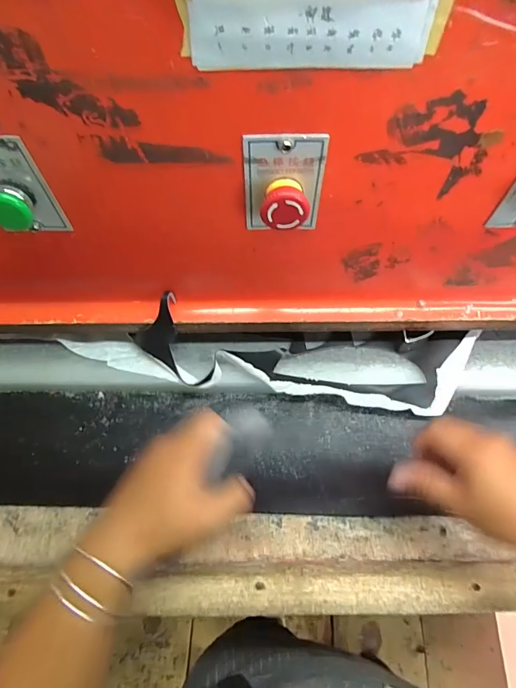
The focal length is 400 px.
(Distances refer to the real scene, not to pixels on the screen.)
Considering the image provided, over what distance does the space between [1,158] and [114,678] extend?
49.16 inches

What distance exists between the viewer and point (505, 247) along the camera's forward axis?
1.266ft

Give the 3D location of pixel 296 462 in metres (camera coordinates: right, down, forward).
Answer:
(0.046, 0.140, 0.469)

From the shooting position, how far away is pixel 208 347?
50.5 centimetres

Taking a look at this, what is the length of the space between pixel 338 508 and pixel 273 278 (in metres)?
0.26

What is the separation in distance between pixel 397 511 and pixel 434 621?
3.143ft

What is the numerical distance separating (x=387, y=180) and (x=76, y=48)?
0.22 m

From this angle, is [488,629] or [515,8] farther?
[488,629]

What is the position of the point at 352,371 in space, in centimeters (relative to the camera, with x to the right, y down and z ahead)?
(11.6, 3.3, 48.8)

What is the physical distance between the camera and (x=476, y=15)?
214mm

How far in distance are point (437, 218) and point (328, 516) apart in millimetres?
319

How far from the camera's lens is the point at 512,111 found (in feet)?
0.86

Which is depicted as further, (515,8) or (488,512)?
(488,512)

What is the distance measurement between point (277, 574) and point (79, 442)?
0.27m

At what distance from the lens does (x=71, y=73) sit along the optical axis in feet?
0.78

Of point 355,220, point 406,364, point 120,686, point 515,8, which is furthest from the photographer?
point 120,686

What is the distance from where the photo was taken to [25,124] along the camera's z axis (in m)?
0.26

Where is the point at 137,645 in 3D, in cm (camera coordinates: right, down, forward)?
(-31.7, 79.5, 104.9)

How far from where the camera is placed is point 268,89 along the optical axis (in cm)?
24.6

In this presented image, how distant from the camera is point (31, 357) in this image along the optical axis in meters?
0.49

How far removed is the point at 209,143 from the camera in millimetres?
277

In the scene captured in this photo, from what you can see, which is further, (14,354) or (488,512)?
(14,354)

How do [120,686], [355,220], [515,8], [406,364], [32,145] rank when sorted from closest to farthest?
[515,8], [32,145], [355,220], [406,364], [120,686]
